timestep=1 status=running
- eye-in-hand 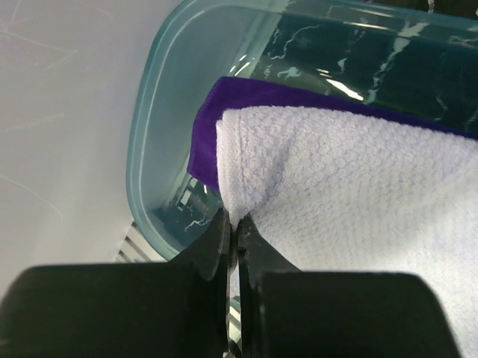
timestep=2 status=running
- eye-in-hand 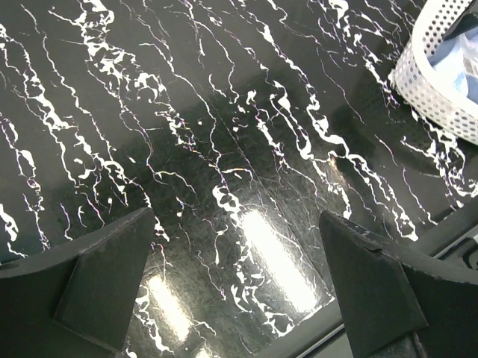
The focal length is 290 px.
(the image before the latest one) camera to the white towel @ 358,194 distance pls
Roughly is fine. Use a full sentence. The distance from the camera to the white towel @ 358,194 comes out to 0.16 m.
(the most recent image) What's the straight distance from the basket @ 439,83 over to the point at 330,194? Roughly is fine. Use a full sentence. A string stretched from the basket @ 439,83 to the point at 330,194 would measure 0.18 m.
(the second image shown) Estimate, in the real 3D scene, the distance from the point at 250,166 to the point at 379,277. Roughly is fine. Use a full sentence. The point at 250,166 and the point at 379,277 sit about 0.31 m from each other.
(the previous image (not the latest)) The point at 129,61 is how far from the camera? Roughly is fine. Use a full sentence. The camera depth at the point at 129,61 is 0.25 m.
